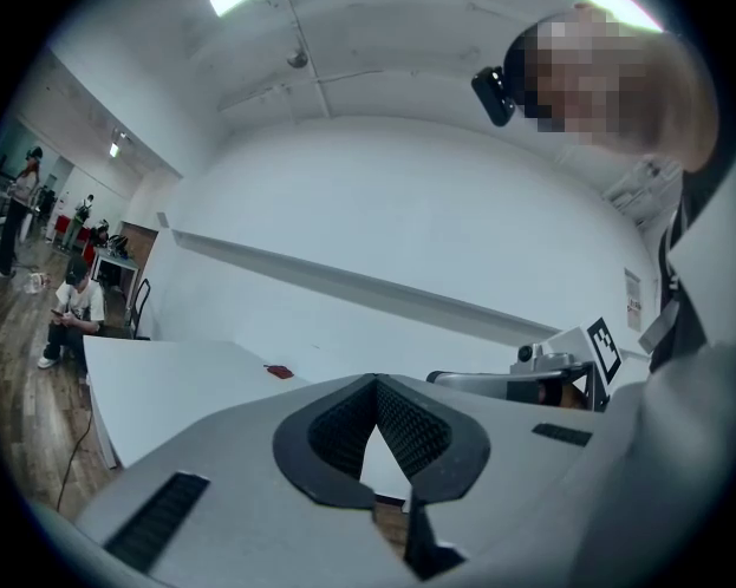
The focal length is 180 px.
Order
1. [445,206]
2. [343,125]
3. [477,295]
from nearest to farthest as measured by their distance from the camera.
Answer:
[477,295], [445,206], [343,125]

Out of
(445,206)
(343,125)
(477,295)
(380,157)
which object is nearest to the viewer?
(477,295)

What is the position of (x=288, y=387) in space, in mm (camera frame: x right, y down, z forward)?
(-423, 504, 849)

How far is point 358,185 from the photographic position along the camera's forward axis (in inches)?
39.73

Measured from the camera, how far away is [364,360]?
97.0cm

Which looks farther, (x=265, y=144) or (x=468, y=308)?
(x=265, y=144)

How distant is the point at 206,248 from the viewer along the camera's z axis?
51.59 inches

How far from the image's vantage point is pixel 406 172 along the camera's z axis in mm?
987

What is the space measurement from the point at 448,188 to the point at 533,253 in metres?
0.637

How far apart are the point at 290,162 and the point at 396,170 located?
871 millimetres

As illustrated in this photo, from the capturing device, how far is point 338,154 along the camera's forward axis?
1.110 m

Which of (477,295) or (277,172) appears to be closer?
(477,295)

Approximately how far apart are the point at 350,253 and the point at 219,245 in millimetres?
1290

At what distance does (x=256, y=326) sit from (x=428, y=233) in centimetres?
123.0

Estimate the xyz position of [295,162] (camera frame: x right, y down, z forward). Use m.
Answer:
(-0.572, -1.041, 1.160)

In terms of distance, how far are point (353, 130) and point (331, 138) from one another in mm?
201

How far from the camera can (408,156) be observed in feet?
3.342

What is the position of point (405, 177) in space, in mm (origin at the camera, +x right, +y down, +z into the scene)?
(235, -727, 979)

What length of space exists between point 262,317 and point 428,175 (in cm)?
142.5

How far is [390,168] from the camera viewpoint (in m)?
1.011

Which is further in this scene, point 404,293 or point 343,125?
point 343,125

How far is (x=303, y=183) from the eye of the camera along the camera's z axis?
1.088m

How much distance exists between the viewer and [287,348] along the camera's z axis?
41.22 inches
